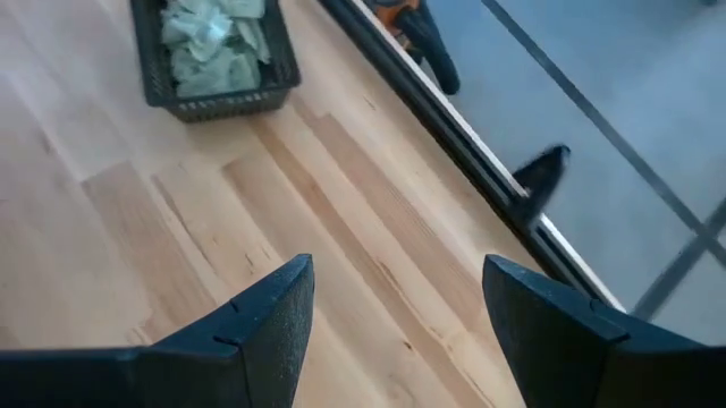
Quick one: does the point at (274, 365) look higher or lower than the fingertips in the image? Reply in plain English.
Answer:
The point at (274, 365) is lower in the image.
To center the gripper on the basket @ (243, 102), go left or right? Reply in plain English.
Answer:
Left, as far as I can tell.
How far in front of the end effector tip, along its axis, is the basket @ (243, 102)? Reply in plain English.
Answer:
207 millimeters more.
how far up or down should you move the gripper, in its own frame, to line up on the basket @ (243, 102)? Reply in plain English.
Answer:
Approximately 29 millimeters up.
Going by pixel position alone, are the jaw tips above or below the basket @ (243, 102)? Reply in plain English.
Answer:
The jaw tips appear below the basket @ (243, 102) in the picture.
